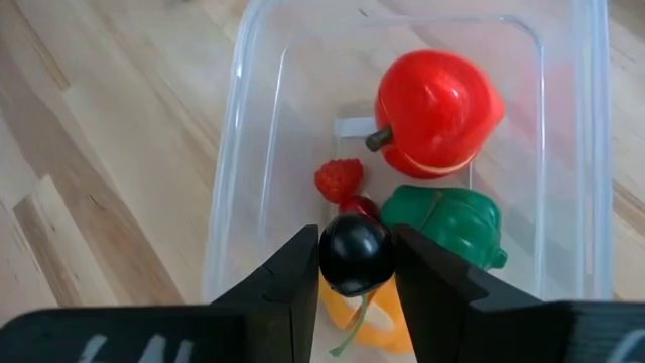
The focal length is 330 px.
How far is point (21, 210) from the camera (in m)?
0.262
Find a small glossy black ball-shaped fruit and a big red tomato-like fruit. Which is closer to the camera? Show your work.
Small glossy black ball-shaped fruit: pixel (357, 246), depth ≈ 9.3 cm
Big red tomato-like fruit: pixel (439, 104), depth ≈ 13.6 cm
Depths: 9.3 < 13.6
Closer: small glossy black ball-shaped fruit
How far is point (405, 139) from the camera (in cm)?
14.5
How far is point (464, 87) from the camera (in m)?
0.136
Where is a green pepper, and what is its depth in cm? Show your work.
Location: (450, 213)
Edge pixels: (392, 194), (499, 238)
Span in the image = √((499 − 392)² + (238 − 194)²) = 116 px
True span ≈ 4.9 cm
Depth = focal length × true span / span in the image = 330 × 4.9 / 116 = 13.9 cm
